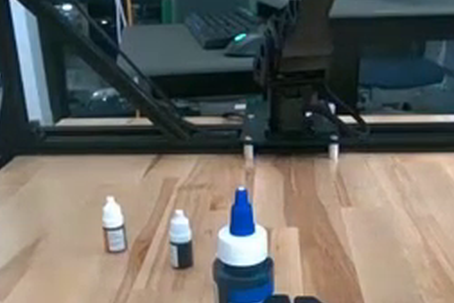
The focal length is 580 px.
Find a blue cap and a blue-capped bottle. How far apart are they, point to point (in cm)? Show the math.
Blue cap: pixel (241, 226), depth ~ 31.3 cm
Blue-capped bottle: pixel (241, 269), depth ~ 31.4 cm
Offset across the image ~ 2.3 cm
Depth offset = 31.4 - 31.3 = 0.1 cm
Straight-line distance = sqrt(offset across the image**2 + depth offset**2) = sqrt(2.3**2 + 0.1**2) = 2.3 cm
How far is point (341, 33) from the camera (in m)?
1.040
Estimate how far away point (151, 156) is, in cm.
75.1
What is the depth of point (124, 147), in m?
0.772
